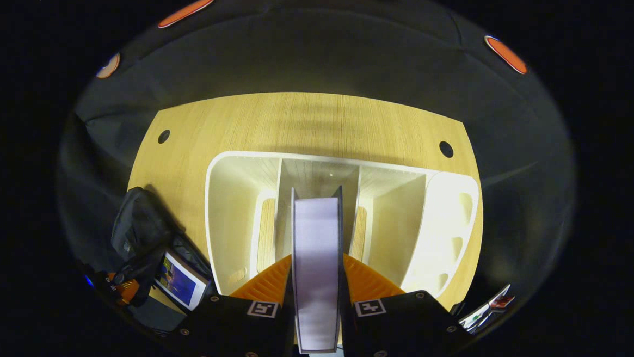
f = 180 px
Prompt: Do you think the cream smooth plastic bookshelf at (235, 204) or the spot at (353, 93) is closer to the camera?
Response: the cream smooth plastic bookshelf at (235, 204)

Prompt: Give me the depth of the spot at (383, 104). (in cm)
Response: 41.3 centimetres

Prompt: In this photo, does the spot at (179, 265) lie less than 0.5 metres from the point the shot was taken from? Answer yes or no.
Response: yes

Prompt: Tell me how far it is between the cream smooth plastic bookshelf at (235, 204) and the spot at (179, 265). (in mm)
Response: 246 millimetres

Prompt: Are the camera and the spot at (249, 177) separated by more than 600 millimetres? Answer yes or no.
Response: no

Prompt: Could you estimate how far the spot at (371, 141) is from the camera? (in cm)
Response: 38.0 centimetres

